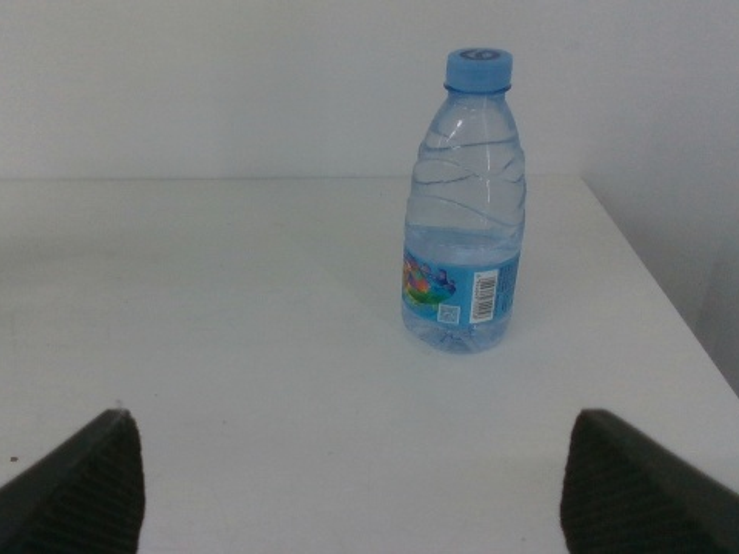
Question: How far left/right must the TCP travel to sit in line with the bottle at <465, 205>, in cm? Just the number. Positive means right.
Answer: 7.0

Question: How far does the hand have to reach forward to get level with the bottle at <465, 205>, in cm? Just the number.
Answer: 24.8

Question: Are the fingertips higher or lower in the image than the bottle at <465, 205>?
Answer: lower

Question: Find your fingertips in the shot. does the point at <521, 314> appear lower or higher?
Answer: higher

